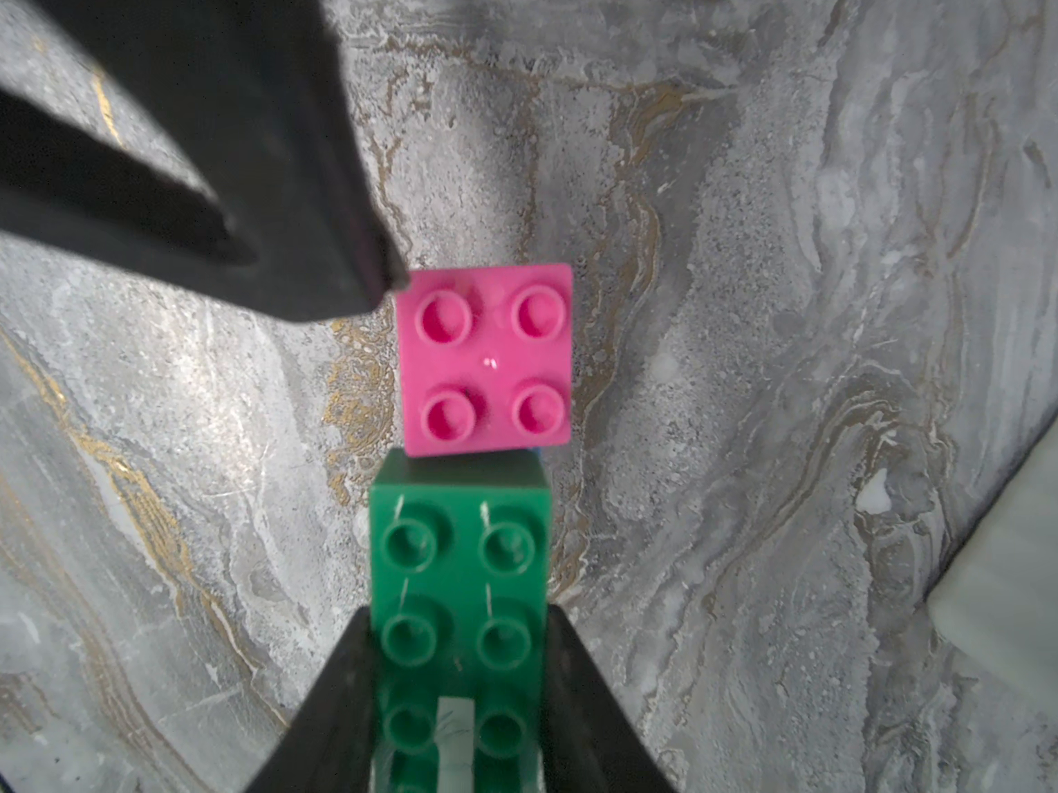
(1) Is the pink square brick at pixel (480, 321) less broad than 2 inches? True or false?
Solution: true
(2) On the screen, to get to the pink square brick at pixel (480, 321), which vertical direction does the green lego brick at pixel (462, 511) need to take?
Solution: up
